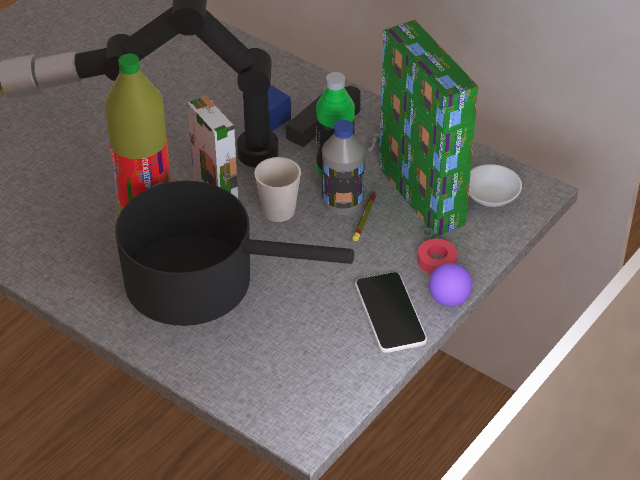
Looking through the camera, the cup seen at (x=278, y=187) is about 2.34 metres away.
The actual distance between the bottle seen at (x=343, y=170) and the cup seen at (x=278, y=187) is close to 0.11 metres.
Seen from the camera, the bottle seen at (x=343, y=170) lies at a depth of 2.35 metres.
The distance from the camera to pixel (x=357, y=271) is 2.33 metres.
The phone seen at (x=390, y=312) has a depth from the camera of 2.25 metres.
